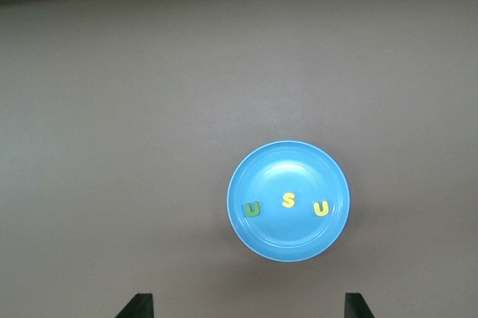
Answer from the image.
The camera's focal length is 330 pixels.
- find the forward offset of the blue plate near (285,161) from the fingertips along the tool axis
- 38.1 cm.
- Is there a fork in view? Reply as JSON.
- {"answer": "no"}
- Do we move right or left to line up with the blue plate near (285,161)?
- Right.
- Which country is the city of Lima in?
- Lima is in Peru.
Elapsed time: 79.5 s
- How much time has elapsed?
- 79.5 seconds have elapsed.
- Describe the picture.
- A round blue plate holding three small letters, one green and two yellow, sits on a plain grey-brown surface, with dark gripper tips at the bottom edge.
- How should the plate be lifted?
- Grip the rim and keep it level.
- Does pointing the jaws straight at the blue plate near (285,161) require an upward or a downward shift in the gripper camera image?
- Up.
